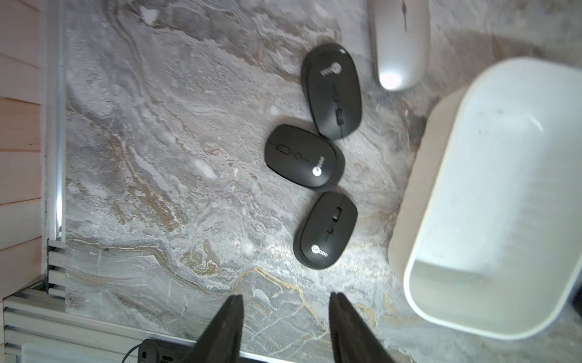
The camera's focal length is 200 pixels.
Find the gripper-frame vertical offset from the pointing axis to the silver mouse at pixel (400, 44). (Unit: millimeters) 116 mm up.
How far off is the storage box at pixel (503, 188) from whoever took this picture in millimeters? Approx. 248 mm.
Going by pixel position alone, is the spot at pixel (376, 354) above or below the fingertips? Below.
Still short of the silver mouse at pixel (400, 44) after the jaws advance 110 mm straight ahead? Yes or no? Yes.
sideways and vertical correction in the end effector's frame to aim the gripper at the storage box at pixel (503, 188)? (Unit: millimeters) 266 mm right / 26 mm down.
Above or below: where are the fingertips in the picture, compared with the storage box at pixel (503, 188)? Below.
